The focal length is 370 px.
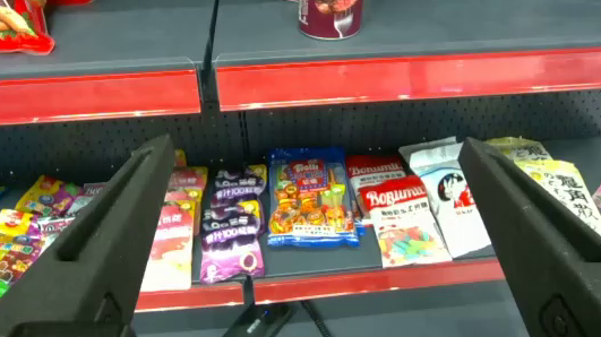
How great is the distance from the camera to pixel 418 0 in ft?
1.439

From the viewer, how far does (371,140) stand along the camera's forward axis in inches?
32.85

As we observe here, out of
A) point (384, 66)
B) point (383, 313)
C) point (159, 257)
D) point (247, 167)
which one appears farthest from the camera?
point (383, 313)

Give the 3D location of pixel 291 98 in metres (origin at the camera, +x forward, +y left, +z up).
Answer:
(0.347, 0.008, 0.065)

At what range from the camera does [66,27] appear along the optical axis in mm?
405

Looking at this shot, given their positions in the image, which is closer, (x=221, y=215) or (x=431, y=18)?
(x=431, y=18)

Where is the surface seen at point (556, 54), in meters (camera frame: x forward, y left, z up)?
(0.357, -0.247, 0.110)

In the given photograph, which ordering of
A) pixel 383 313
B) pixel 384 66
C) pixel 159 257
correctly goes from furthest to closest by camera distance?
pixel 383 313 → pixel 159 257 → pixel 384 66

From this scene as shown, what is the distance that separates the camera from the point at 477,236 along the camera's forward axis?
2.219 ft

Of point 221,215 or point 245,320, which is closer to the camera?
point 221,215

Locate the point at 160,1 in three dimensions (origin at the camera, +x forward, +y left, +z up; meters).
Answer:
(0.454, 0.176, 0.210)

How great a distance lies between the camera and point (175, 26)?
39.9 centimetres

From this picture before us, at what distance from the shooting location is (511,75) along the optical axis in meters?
0.360

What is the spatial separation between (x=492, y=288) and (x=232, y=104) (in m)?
1.009

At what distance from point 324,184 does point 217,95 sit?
16.12 inches

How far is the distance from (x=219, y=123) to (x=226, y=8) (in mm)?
352

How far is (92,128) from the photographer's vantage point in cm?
76.3

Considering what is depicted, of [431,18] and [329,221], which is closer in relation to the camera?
[431,18]

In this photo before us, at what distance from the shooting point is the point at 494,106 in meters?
0.808

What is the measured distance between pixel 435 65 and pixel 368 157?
1.586 feet

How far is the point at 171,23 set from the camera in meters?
0.406

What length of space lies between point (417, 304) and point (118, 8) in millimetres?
977

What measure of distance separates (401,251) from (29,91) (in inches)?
22.95
